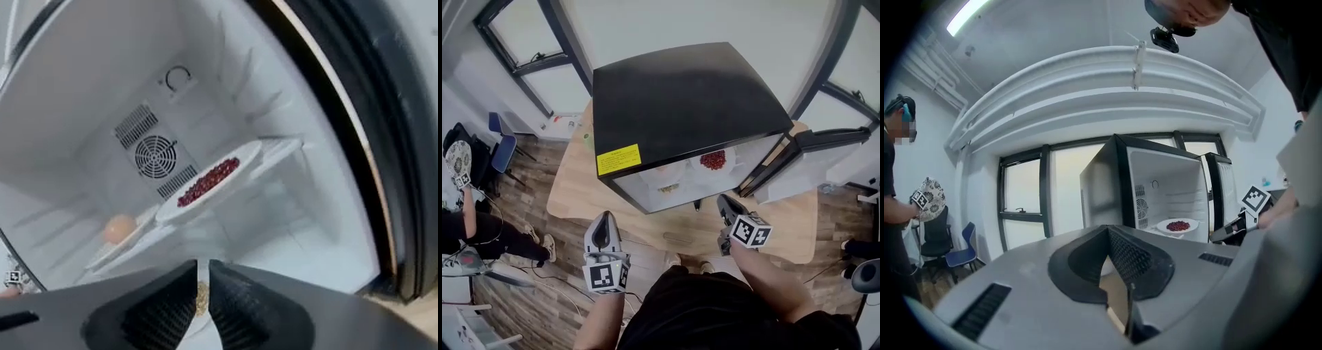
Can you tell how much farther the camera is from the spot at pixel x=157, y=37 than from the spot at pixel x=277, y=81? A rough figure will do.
3 inches
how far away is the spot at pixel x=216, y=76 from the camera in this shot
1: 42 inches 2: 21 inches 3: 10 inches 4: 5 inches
3
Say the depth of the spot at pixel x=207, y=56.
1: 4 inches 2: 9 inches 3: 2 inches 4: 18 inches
2
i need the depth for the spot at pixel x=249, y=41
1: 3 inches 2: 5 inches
2
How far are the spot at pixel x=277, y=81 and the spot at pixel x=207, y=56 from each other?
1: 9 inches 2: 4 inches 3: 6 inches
3
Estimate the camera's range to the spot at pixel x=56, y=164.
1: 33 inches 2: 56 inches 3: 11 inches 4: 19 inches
3
